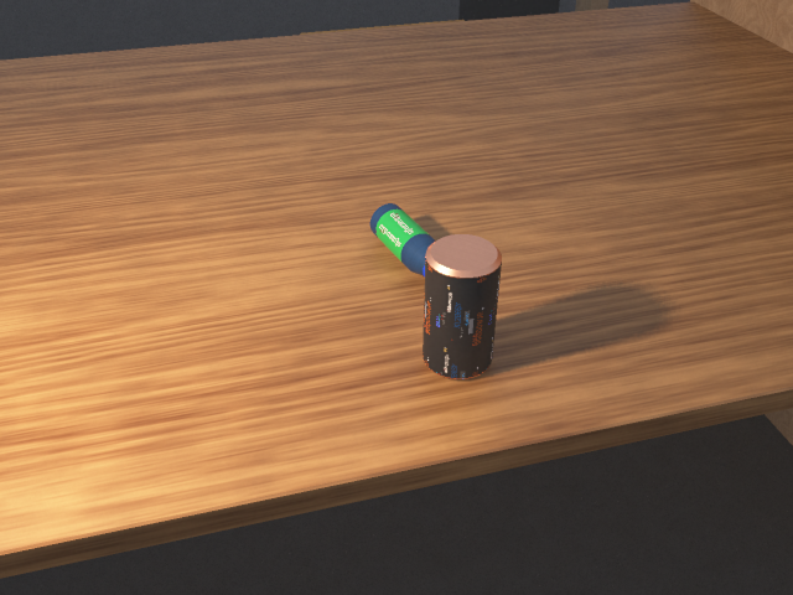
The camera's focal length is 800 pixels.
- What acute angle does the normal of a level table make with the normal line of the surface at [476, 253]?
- around 0°
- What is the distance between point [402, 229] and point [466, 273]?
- around 22.0 centimetres
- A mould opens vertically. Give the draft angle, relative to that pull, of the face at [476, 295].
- around 0°
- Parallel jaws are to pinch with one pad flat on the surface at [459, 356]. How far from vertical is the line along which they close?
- around 90°
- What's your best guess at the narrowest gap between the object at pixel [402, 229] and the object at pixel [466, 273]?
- around 7.4 centimetres
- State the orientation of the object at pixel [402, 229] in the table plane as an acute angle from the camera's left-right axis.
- around 62°
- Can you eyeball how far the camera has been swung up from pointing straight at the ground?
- around 53°
